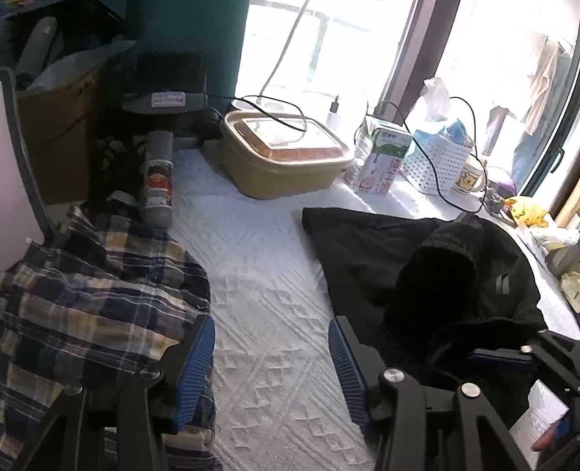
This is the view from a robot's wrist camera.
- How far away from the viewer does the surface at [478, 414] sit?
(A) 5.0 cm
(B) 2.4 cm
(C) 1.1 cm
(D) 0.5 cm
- (A) 5.0 cm
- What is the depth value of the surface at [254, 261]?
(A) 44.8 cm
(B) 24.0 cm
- (B) 24.0 cm
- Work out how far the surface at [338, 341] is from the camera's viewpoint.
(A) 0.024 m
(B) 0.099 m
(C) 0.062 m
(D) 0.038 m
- (B) 0.099 m
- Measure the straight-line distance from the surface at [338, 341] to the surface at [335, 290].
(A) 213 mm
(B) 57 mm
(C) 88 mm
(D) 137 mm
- (D) 137 mm
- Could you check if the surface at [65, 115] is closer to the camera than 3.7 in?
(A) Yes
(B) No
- (B) No
